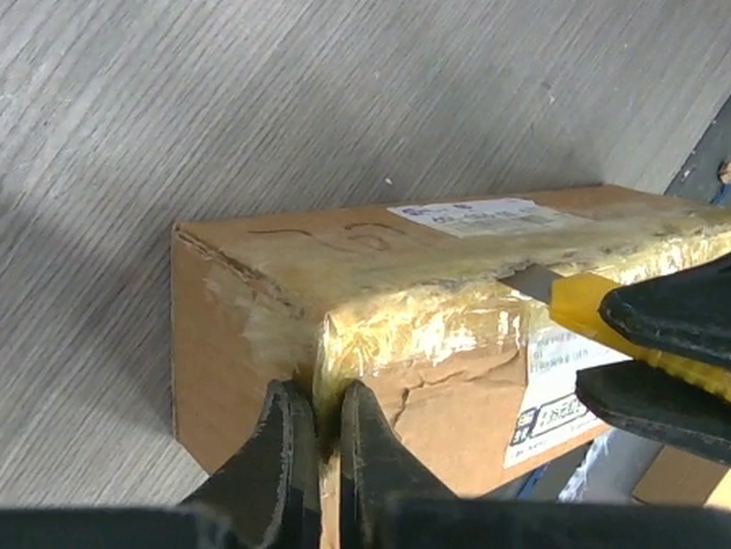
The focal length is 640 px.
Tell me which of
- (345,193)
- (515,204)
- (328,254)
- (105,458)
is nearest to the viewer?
(328,254)

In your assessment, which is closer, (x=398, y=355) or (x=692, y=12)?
(x=398, y=355)

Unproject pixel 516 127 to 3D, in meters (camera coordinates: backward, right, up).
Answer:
(-0.261, 0.060, 0.058)

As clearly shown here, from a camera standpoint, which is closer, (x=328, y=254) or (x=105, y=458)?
(x=328, y=254)

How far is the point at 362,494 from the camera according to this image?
80 millimetres

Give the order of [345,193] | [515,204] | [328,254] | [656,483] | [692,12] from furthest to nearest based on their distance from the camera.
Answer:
[656,483]
[692,12]
[515,204]
[345,193]
[328,254]

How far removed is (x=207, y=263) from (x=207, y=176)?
32mm

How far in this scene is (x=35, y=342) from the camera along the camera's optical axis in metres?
0.16

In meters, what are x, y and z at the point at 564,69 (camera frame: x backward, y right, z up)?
(-0.270, 0.081, 0.083)

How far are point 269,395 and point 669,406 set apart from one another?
0.271ft

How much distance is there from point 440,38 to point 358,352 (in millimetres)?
131

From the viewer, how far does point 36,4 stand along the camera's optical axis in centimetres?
13.9

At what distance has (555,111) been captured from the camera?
0.904 feet

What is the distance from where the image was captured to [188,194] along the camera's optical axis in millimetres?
177

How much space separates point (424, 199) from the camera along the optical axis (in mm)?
240

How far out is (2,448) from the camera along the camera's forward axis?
0.16 m

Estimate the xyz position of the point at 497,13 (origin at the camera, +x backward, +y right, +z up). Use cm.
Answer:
(-23.4, 4.6, 9.2)

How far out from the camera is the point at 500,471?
189 millimetres

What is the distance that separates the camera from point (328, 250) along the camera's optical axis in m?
0.16

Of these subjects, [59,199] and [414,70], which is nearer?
[59,199]

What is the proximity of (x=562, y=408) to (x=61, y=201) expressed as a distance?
15.6 cm

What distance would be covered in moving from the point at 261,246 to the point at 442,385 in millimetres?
57

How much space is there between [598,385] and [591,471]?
13.22 inches
